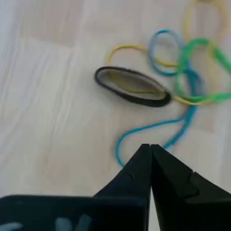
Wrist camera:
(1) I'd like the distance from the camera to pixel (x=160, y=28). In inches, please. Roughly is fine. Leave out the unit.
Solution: 7
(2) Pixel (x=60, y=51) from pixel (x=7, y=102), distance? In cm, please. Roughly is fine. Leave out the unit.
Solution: 6
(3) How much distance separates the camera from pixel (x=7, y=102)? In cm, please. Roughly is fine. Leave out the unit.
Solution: 16
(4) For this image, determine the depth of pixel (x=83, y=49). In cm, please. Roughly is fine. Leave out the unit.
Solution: 17
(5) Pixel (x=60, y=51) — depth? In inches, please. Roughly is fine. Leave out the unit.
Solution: 7
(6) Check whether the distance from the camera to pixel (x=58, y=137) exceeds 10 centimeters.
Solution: yes
